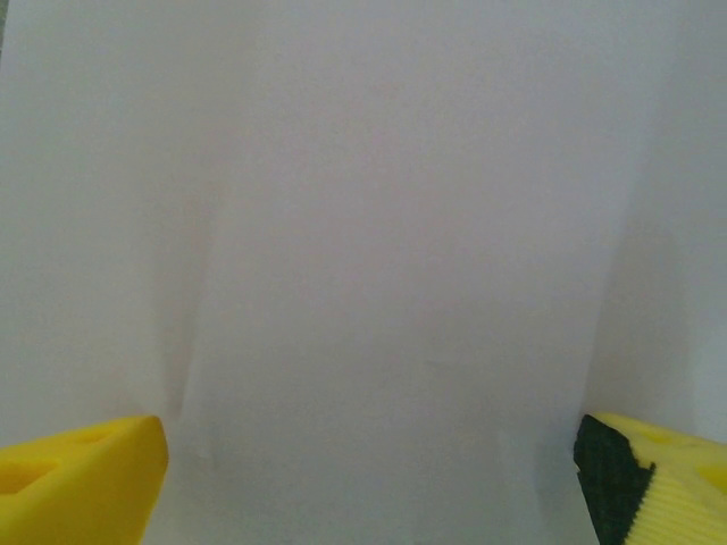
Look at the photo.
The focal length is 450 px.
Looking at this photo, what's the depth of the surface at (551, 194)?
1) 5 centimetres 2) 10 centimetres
2) 10 centimetres
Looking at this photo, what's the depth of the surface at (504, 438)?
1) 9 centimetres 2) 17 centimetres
1) 9 centimetres
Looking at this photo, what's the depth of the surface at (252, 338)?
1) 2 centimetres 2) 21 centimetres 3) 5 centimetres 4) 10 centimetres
4) 10 centimetres
